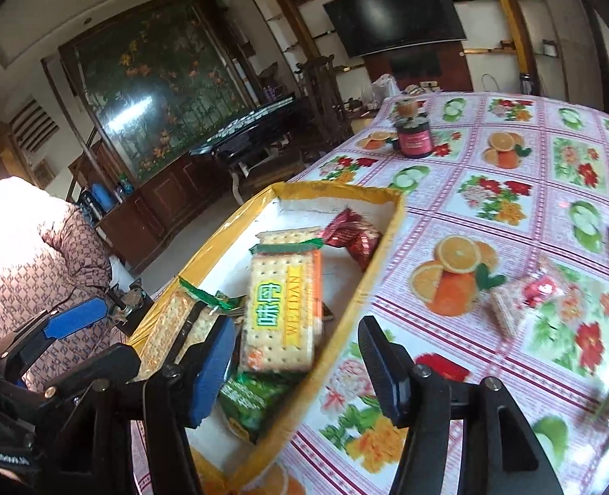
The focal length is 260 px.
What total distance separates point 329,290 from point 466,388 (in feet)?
0.560

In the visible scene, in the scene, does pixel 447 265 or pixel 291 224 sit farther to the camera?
pixel 291 224

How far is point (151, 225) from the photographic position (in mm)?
2467

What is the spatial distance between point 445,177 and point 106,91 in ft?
10.593

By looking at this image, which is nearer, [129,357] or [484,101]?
[129,357]

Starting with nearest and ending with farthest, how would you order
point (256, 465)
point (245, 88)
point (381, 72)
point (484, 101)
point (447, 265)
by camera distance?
point (256, 465) → point (447, 265) → point (484, 101) → point (381, 72) → point (245, 88)

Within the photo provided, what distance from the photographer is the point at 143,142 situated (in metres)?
2.293

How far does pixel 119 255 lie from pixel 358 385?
299.1 cm

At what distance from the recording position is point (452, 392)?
0.213 ft

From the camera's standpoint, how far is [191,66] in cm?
233.9

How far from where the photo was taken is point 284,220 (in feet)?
1.120

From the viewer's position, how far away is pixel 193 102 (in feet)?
8.266

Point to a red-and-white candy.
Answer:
(544, 288)

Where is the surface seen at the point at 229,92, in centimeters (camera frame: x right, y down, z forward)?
(-93.8, -198.6, 276.1)

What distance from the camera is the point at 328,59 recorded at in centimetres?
131.8

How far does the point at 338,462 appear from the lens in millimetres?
117

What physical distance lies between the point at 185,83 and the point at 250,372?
10.885 feet

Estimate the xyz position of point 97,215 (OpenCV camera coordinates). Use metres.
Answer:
(-2.157, -0.348, 2.039)
